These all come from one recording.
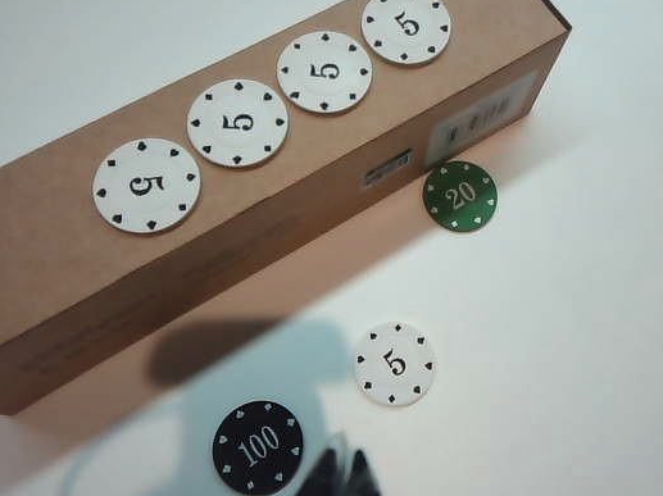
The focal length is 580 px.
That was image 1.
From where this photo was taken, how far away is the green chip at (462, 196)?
approximately 0.300 m
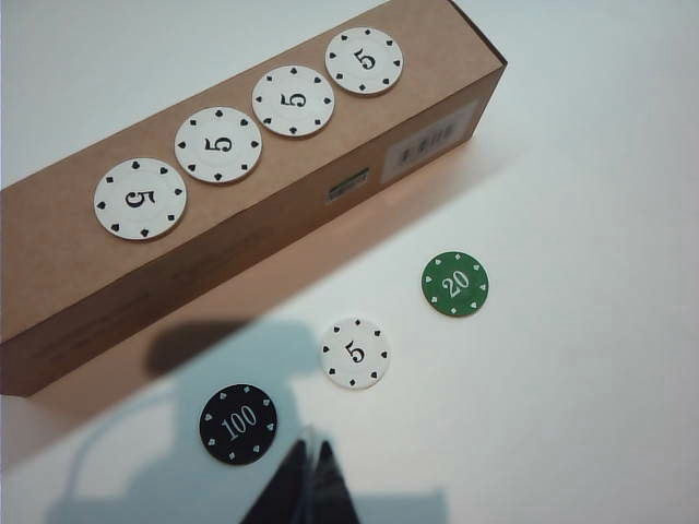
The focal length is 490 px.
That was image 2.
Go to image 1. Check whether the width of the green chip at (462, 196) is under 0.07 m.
yes
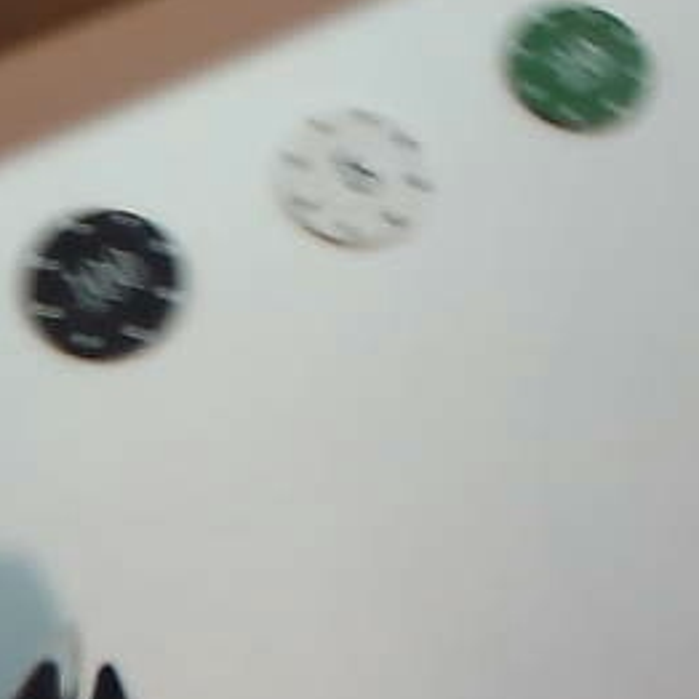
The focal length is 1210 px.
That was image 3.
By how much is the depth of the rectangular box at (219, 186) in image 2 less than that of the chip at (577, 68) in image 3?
0.104 m
